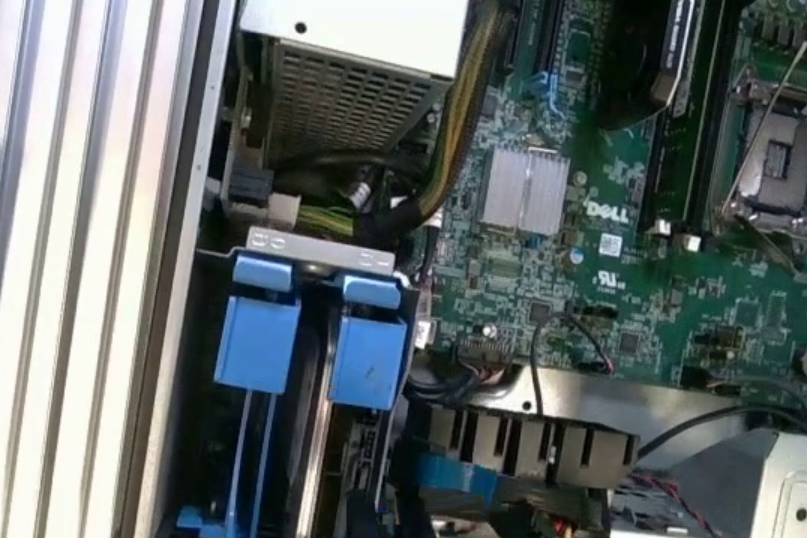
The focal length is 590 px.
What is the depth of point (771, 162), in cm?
34.8
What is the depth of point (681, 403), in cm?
36.0
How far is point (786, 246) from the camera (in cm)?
35.0
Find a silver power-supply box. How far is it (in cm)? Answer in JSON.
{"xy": [362, 36], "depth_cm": 16.4}
